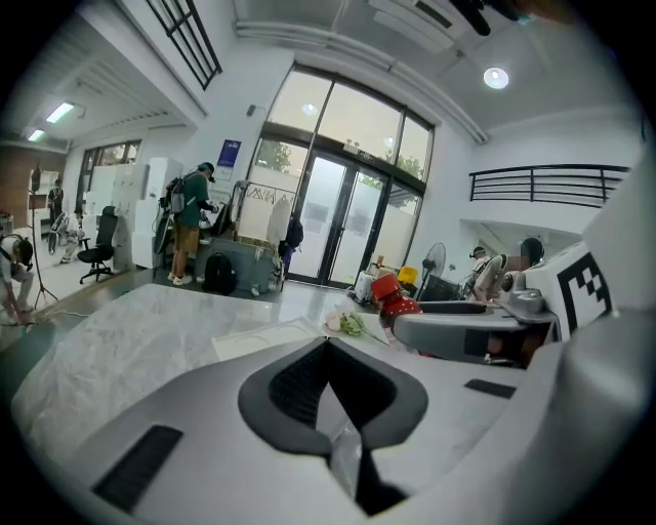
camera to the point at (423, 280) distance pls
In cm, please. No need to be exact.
235 centimetres

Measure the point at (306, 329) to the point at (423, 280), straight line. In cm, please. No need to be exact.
262 centimetres

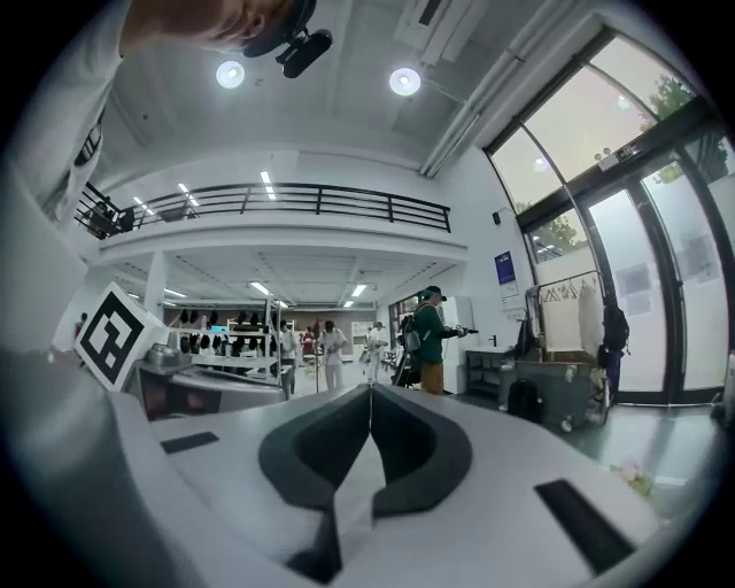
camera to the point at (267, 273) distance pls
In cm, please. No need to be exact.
356 centimetres

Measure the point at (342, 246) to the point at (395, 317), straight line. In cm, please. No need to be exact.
399 centimetres

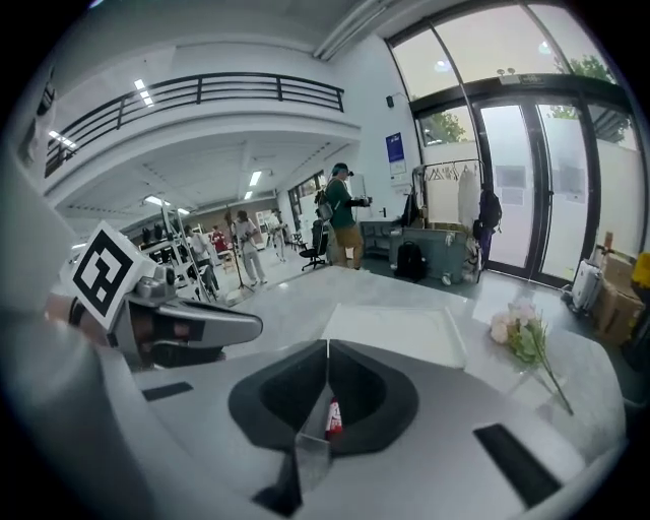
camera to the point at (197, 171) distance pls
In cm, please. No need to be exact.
233 centimetres

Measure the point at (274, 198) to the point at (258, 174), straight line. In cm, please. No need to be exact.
199 centimetres

